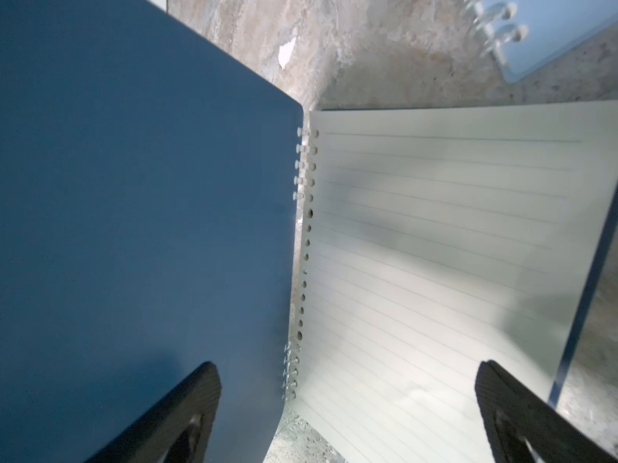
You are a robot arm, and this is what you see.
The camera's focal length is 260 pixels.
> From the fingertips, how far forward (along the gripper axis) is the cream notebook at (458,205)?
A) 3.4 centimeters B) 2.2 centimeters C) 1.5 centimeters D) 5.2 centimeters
D
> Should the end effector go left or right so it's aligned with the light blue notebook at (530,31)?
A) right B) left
A
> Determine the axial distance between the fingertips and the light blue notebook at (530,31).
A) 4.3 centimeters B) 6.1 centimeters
B
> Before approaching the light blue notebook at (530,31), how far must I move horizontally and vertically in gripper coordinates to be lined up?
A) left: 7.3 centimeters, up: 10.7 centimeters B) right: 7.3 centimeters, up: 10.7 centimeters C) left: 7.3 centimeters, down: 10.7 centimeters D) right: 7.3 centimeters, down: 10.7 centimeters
B
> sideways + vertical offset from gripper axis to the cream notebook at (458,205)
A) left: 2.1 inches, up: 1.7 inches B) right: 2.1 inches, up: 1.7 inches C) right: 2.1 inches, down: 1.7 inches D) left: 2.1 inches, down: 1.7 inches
B
